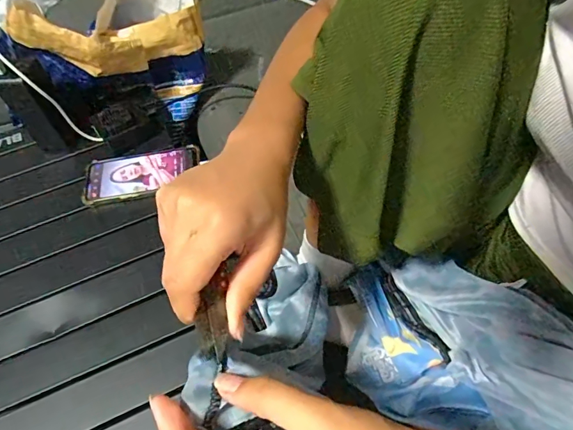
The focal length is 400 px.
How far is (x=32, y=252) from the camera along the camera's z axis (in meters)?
0.513

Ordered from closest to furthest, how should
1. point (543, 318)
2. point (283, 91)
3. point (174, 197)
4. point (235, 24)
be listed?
point (174, 197) < point (283, 91) < point (543, 318) < point (235, 24)

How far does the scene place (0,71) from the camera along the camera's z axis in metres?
0.524

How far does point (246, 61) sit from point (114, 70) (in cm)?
27.6

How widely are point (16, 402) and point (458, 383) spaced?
0.465 m

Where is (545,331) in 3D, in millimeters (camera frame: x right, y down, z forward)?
(225, 102, 354)

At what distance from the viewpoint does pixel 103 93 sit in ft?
2.186

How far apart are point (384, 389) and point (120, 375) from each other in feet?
0.937

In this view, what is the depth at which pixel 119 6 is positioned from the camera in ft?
2.123

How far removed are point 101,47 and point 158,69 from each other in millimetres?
174

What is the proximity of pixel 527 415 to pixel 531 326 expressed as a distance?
0.078m

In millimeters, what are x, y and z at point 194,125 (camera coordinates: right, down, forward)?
(-173, -165, 750)

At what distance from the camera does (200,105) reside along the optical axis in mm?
739

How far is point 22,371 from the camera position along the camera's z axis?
17.09 inches

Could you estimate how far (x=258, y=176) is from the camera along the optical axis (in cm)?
23.9

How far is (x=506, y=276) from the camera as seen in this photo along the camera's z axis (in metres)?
0.406

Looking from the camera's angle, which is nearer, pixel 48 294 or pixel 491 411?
pixel 491 411

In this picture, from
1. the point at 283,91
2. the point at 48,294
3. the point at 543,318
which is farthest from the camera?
the point at 48,294

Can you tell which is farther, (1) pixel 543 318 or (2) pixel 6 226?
(2) pixel 6 226

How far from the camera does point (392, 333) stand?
44.8cm

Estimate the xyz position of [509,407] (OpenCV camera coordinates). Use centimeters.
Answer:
(20.2, 17.6, 36.8)

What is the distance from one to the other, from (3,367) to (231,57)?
643 mm

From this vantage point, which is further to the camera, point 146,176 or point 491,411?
point 146,176
